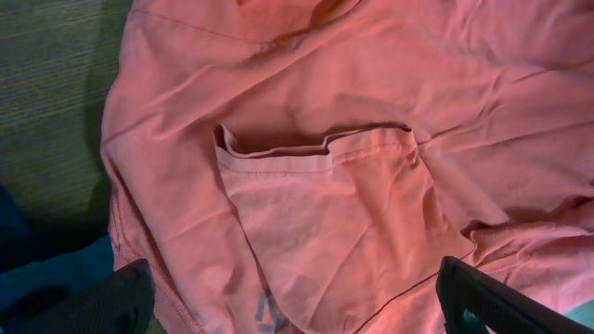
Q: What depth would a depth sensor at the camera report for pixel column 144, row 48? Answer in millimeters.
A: 196 mm
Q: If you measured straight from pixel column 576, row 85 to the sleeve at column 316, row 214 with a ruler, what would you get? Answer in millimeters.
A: 284 mm
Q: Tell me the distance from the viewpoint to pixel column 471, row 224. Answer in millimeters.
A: 272 mm
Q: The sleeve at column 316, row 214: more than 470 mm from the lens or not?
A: No
